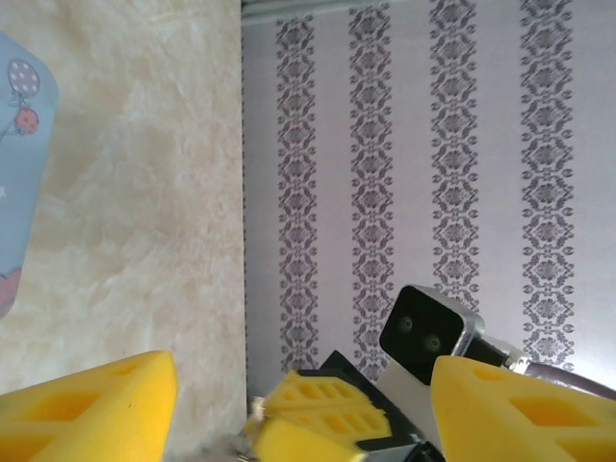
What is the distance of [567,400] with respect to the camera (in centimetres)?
6.9

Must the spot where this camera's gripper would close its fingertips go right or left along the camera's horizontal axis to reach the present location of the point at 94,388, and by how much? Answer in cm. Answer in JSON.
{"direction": "left", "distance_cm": 4.0}

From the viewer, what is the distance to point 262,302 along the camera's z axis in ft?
2.293

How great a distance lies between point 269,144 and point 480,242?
398 mm

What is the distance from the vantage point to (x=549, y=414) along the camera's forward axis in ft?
0.234

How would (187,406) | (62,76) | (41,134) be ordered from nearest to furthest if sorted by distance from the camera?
1. (41,134)
2. (62,76)
3. (187,406)

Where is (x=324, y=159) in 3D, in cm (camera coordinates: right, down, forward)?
(4.1, -13.2, 66.9)

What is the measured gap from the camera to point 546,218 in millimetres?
582

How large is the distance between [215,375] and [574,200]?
59.1 cm

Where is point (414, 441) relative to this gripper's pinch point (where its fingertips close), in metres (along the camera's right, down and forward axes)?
(0.048, 0.056, 0.069)

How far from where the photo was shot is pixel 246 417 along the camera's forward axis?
0.620m

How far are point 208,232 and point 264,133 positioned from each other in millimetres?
271

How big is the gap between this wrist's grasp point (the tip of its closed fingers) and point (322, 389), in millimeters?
87

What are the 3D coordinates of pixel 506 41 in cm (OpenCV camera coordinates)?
(32.6, -30.5, 59.4)

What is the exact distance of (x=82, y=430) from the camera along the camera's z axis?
58 mm

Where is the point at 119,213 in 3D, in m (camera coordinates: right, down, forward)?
(-0.165, -0.019, 0.343)

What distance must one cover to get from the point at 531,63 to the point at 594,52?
8.4 cm

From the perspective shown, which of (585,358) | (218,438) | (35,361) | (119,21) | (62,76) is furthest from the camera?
(585,358)

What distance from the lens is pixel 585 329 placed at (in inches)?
22.41

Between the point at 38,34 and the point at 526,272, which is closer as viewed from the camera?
the point at 38,34

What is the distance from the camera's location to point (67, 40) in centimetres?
29.0

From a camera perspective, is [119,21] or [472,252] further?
[472,252]

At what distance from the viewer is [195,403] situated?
0.467m

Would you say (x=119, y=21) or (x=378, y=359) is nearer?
(x=119, y=21)

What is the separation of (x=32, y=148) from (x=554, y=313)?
0.677 metres

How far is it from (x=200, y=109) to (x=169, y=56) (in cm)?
7.9

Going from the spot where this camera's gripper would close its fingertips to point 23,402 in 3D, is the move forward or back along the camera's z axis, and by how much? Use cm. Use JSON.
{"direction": "back", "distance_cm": 2.8}
